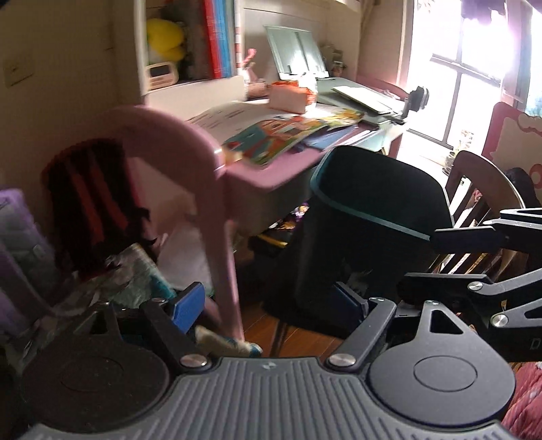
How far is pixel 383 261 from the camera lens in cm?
31.5

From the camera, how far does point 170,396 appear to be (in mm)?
45

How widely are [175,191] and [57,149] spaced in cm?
47.6

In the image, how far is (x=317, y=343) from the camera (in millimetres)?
903

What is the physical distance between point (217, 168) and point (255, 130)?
0.139 meters

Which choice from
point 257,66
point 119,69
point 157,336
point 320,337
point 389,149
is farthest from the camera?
point 389,149

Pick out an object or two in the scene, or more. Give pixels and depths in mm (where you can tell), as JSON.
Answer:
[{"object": "dark teal trash bin", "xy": [373, 217]}, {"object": "orange tissue box", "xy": [291, 96], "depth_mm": 500}, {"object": "colourful picture book", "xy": [281, 139], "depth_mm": 406}, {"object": "pink counter", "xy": [271, 176], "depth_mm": 357}]

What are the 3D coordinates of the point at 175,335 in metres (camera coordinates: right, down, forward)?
(-0.029, 0.035, 0.070)

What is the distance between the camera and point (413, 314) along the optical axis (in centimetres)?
7.9

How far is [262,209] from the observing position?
0.366 m

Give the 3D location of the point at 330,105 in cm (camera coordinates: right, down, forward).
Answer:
(16.6, -32.2, 62.1)

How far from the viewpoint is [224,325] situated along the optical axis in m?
0.660

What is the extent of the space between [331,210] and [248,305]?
0.814 metres

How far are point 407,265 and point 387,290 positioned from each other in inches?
2.33

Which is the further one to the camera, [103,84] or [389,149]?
[389,149]

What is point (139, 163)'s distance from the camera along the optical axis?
0.692m

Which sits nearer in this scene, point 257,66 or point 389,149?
point 257,66

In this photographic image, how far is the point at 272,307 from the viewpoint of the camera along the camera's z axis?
20.61 inches
